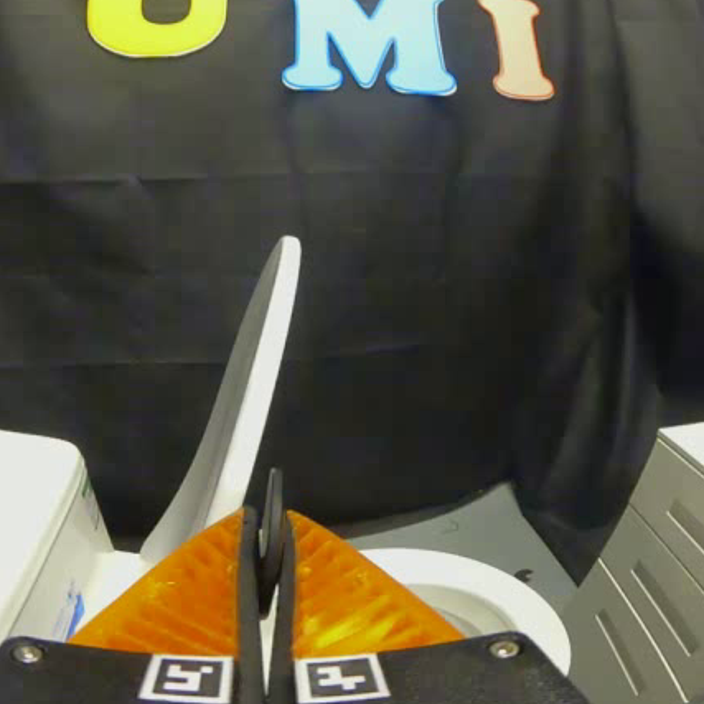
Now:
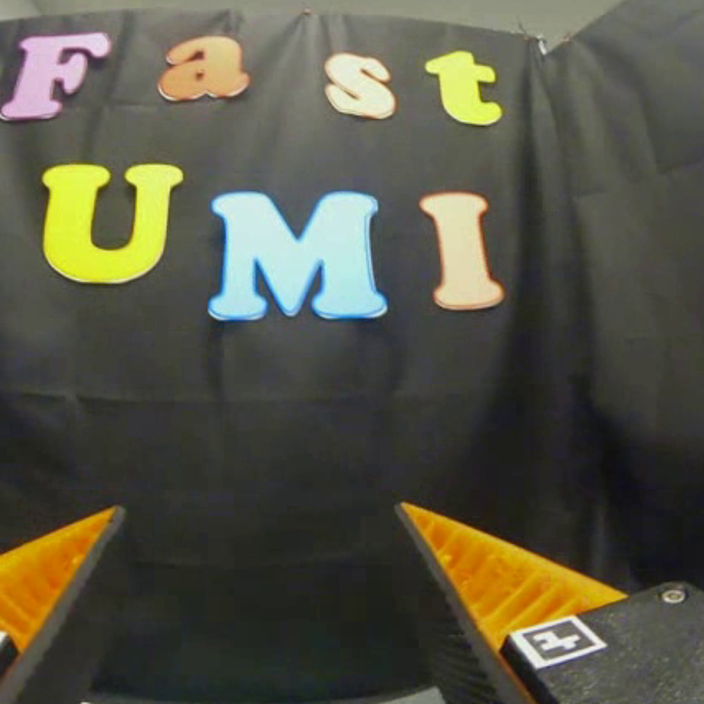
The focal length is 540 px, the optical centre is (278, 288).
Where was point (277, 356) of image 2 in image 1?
[352, 128]
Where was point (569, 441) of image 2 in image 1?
[603, 239]
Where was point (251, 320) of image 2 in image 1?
[326, 91]
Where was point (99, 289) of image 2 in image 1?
[156, 63]
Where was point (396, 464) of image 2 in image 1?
[463, 245]
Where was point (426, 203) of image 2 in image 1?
[483, 0]
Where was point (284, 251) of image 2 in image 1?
[356, 27]
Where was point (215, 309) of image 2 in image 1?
[288, 78]
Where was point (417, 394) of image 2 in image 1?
[477, 179]
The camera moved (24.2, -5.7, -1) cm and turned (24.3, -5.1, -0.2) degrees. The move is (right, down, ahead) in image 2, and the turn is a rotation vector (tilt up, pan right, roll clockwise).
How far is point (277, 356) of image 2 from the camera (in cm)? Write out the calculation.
Same point in image 1: (352, 128)
Lens distortion: too large to triangulate
Depth by eye ≈ 109.0 cm
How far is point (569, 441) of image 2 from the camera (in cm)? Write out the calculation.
Same point in image 1: (603, 239)
Lens distortion: too large to triangulate
Depth by eye ≈ 105.1 cm
